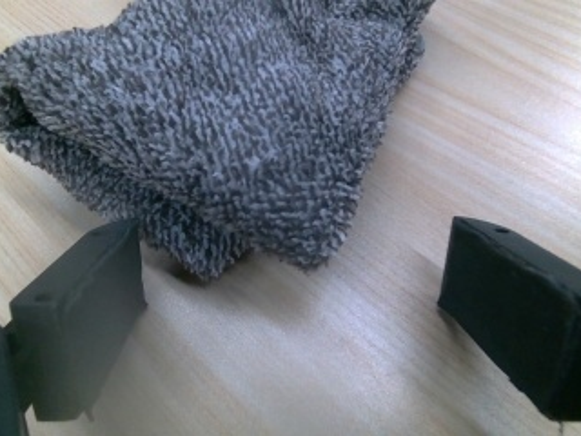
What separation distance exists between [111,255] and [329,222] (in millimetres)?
42

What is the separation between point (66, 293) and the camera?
0.057 metres

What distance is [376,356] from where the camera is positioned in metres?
0.098

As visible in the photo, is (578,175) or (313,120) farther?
(578,175)

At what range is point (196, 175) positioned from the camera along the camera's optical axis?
78 millimetres

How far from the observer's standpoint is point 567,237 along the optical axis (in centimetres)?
11.8

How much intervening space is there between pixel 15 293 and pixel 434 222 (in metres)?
0.117

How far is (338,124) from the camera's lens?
0.295 feet

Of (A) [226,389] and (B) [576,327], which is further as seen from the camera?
(A) [226,389]

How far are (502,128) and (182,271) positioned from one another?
0.372ft

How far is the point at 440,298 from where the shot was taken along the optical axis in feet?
0.344

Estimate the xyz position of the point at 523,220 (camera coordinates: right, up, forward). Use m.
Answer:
(0.067, -0.001, 0.120)

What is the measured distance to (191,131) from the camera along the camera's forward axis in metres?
0.080

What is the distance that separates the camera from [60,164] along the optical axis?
8.7 cm

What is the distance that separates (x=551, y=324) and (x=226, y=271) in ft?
0.233

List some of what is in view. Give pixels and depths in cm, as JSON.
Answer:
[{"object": "soft grey cloth", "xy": [218, 128], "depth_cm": 8.6}]

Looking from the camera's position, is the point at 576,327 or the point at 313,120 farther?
the point at 313,120

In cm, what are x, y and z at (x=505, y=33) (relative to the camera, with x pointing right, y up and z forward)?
(8.4, 7.2, 16.1)
